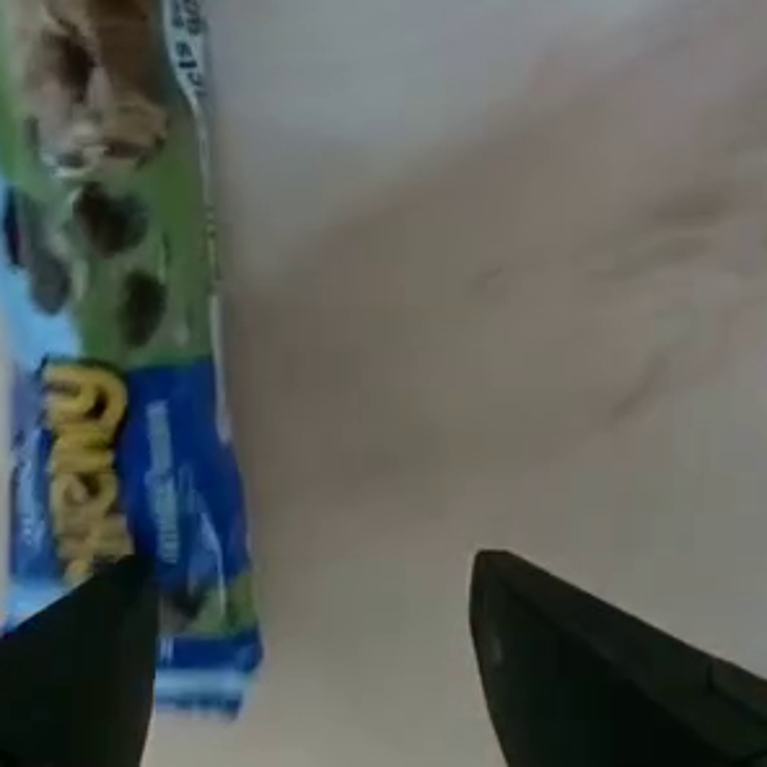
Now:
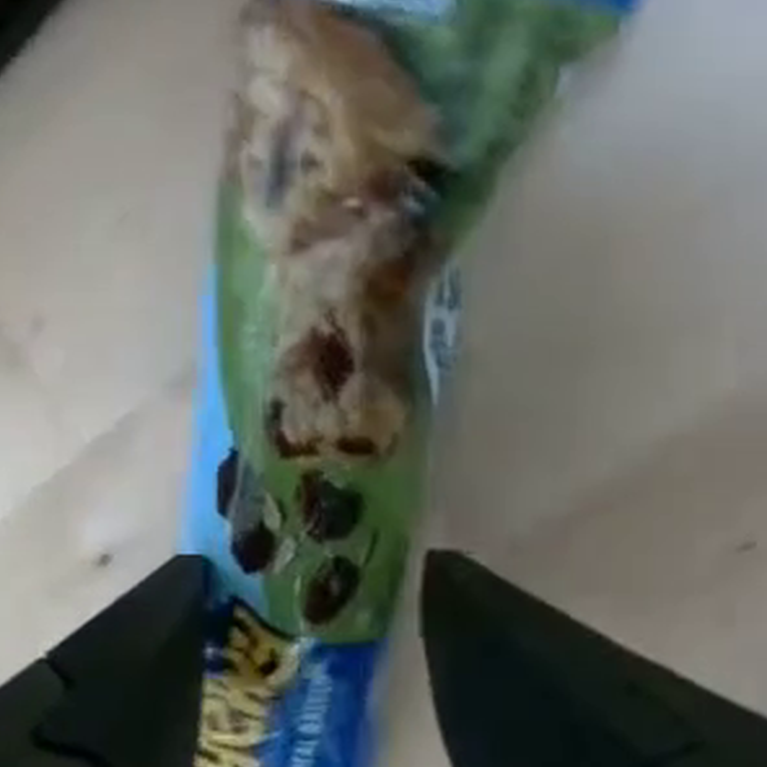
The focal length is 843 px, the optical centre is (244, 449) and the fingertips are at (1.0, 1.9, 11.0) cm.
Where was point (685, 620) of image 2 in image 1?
[437, 348]
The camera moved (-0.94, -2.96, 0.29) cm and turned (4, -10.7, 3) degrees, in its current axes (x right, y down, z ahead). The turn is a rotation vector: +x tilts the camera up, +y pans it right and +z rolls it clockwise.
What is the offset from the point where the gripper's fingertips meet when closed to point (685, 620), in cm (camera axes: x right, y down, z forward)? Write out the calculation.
In image 1: (437, 348)
Lens distortion: small
With the camera's turn undone = (437, 348) rotated by (-4, 10.7, -3) degrees = (606, 388)
Parallax in y = 388 - 620 = -232 px
Pixels from centre = 388 - 449 = -61 px
Depth = (focal length × move down - pixels from centre × move ahead) / parallax = (843 × (-2.96) - (-61) × 0.29) / (-232) = (-2495.28 - (-17.69)) / (-232) = -2477.59 / (-232) = 10.7 cm
Right of the camera = (x - centre x) × depth / focal length = (685 - 244) × 10.7 / 843 = 5.6 cm
Down from the camera = (y - centre y) × depth / focal length = (620 - 449) × 10.7 / 843 = 2.2 cm
Offset = (right, down, depth) - fingertips = (5.6, 2.2, 10.7) - (1.0, 1.9, 11.0) = (4.6, 0.3, -0.3) cm
Between the fingers? maybe
